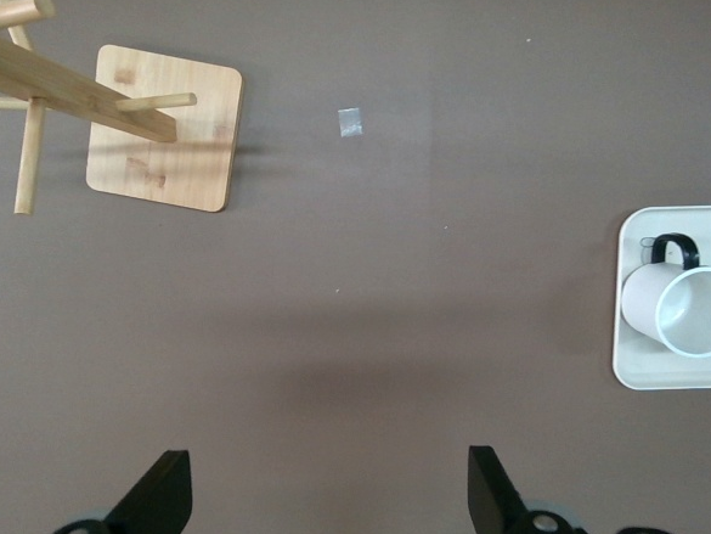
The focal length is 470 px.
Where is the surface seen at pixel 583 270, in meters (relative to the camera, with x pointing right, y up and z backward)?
(0.270, -0.004, -0.551)

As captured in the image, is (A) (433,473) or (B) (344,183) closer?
(B) (344,183)

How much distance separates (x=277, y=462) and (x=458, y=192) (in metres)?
0.399

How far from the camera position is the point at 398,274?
1.822 ft

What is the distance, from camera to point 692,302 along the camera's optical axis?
0.547 meters

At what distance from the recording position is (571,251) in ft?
1.800

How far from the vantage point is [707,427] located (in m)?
0.570

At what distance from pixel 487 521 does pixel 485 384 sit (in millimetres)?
467

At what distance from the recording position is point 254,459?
585mm

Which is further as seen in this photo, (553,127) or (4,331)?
(4,331)

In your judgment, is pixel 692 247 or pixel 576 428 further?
pixel 576 428

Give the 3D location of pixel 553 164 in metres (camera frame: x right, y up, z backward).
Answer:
(0.227, 0.117, -0.537)

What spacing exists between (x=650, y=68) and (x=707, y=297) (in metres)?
0.264

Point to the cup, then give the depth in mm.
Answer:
(686, 312), 551 mm

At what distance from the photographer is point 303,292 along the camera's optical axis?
1.838 feet

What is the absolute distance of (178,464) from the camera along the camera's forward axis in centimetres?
13.8

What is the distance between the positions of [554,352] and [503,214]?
0.179 metres

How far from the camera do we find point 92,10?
0.528 m
